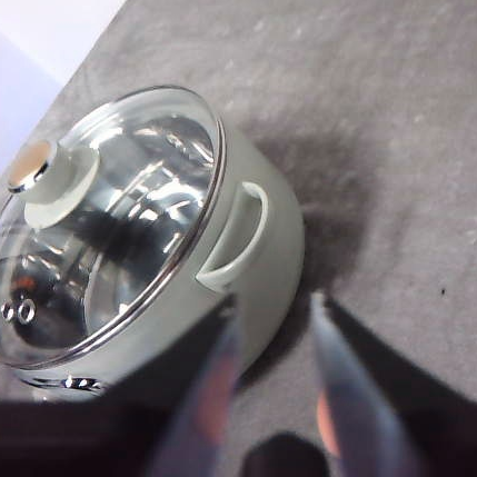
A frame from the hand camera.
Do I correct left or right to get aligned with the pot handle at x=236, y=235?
left
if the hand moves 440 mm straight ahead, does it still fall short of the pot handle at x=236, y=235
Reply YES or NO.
NO
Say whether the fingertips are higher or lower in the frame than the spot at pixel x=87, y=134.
lower
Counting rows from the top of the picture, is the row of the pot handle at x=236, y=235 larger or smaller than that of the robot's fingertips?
smaller
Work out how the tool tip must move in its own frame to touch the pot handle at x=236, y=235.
26 mm to the left, 60 mm down and 179 mm forward
